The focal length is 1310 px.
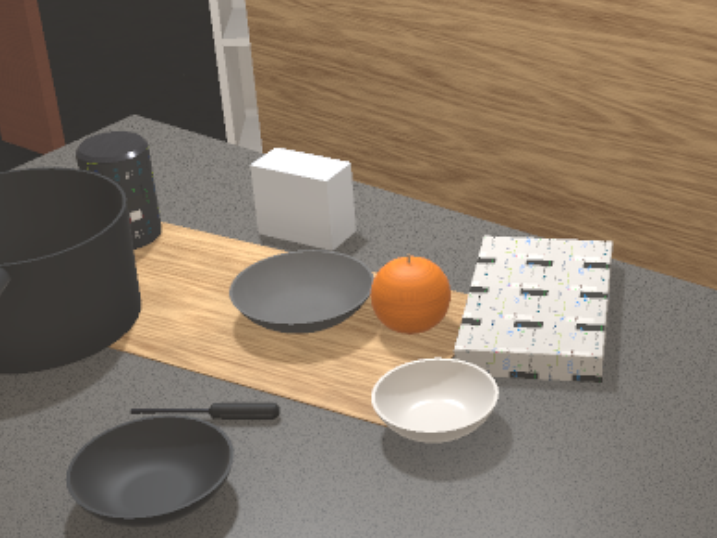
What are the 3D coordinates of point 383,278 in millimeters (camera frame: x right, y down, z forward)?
(24, 9, 1228)

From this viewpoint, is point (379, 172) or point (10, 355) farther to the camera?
point (379, 172)

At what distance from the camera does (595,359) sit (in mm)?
1152

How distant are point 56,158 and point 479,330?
0.69 meters

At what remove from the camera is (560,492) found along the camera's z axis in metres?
1.04

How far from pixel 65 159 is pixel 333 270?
48.1 centimetres

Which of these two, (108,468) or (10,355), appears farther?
(10,355)

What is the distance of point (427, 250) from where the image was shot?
1.40 m

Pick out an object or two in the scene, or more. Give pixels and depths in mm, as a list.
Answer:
- box [538, 309]: 1225 mm
- bowl [150, 470]: 1101 mm

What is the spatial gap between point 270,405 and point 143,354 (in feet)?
0.56

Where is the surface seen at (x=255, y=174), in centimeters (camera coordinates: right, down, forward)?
(-10.7, -10.0, 141.5)

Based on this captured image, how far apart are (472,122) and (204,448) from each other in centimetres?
75.0

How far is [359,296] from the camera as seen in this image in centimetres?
129.1

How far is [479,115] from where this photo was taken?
1.70m

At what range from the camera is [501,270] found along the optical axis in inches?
50.88

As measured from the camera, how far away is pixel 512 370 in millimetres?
1176

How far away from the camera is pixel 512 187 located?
1.72 m
